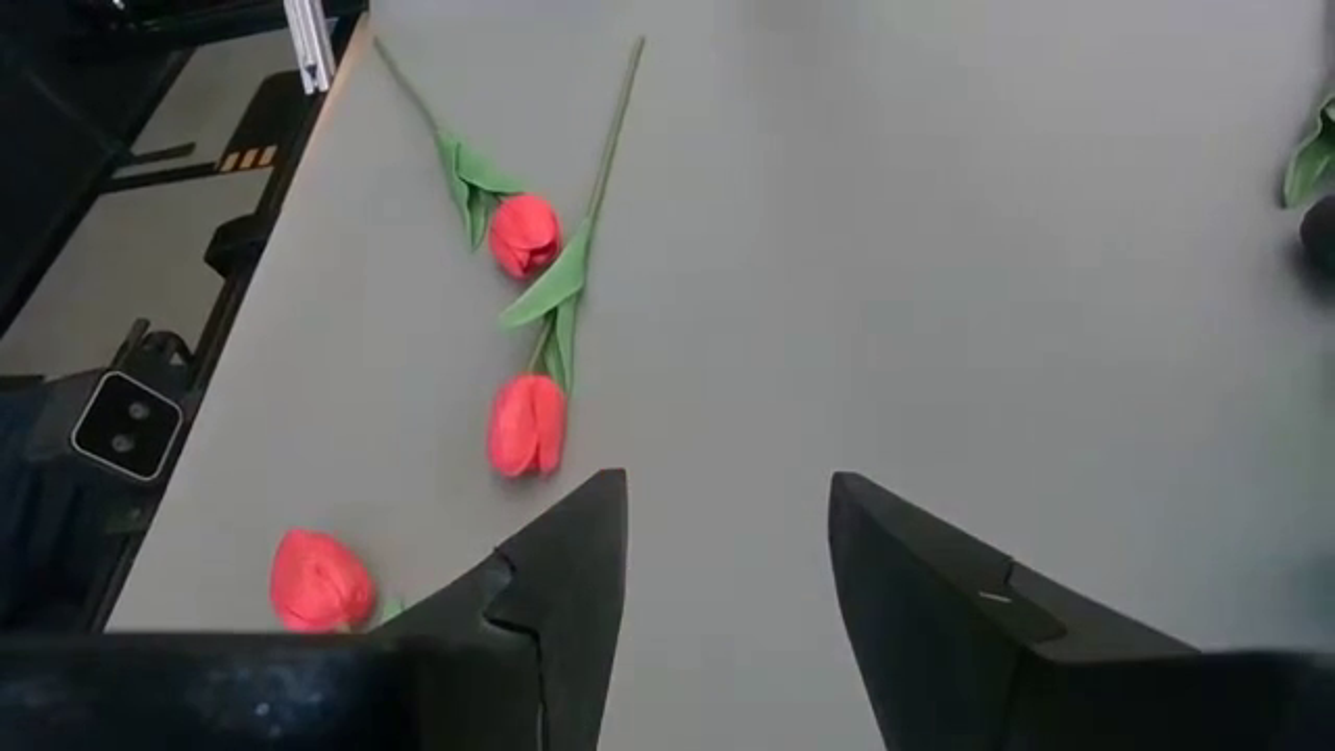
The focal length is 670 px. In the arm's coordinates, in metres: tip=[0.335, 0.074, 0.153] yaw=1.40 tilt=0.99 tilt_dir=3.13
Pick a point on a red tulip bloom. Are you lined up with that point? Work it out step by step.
Red tulip bloom: at (526, 437)
Spot straight below the gripper: (804, 682)
Offset right in the image ~ -0.102 m
Offset up in the image ~ 0.093 m
Image right, in the arm's axes = (cos(yaw), sin(yaw)) = (cos(1.40), sin(1.40)) = (0.170, 0.985)
Image up, in the arm's axes = (-sin(yaw), cos(yaw)) = (-0.985, 0.170)
Move = offset right * image right + offset up * image up = -0.102 * (0.170, 0.985) + 0.093 * (-0.985, 0.170) = (-0.109, -0.085) m
Target = tip + move = (0.335, 0.074) + (-0.109, -0.085) = (0.226, -0.011) m
Distance to move = sqrt((-0.109)**2 + (-0.085)**2) = 0.138 m
Lined up (within 0.02 m)? 0.138 >= 0.02, so no
